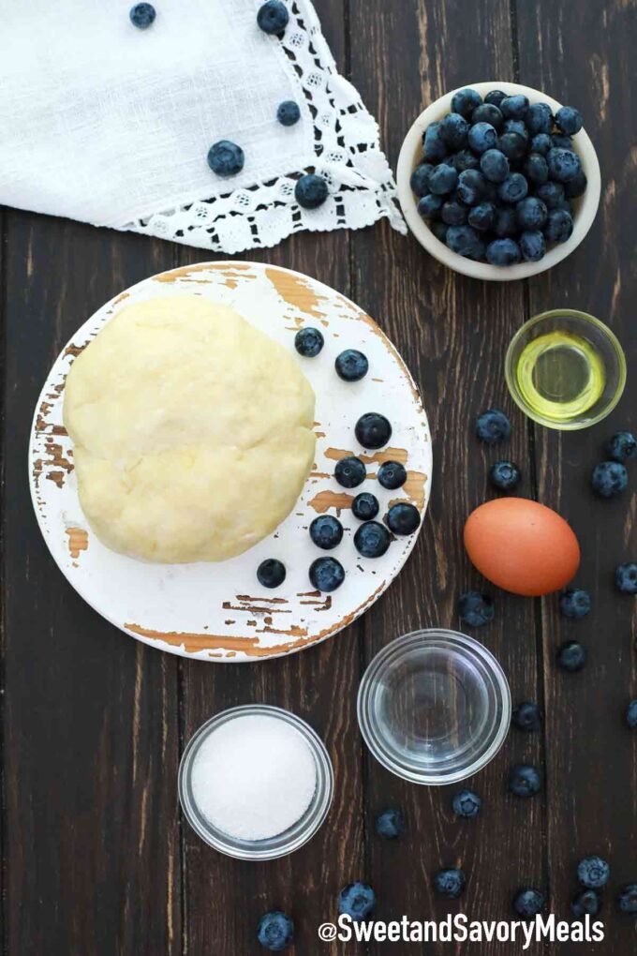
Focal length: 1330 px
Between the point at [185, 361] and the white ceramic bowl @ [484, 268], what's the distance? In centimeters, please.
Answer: Straight line: 16.3 cm.
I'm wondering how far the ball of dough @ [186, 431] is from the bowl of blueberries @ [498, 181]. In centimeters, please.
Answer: Close to 19.5 cm.
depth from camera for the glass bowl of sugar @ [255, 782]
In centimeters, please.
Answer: It's 66.4 cm away.
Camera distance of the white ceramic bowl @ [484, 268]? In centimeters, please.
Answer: It's 67.6 cm away.
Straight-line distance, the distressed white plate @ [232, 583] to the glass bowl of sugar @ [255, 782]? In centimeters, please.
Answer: 9.9 cm
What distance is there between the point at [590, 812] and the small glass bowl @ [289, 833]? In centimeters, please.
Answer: The distance is about 15.9 cm.
